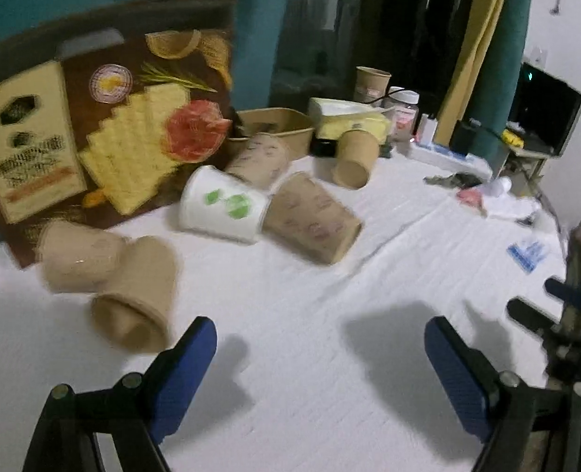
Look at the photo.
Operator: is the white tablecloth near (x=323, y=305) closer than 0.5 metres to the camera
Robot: yep
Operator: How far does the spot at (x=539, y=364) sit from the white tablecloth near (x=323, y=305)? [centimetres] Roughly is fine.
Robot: 27 centimetres
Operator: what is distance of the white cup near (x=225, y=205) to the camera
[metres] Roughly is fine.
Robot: 0.28 metres
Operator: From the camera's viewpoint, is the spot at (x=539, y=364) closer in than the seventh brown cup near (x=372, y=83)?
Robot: yep
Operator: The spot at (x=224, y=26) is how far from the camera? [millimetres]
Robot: 256 millimetres
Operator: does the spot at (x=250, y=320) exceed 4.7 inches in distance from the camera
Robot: yep
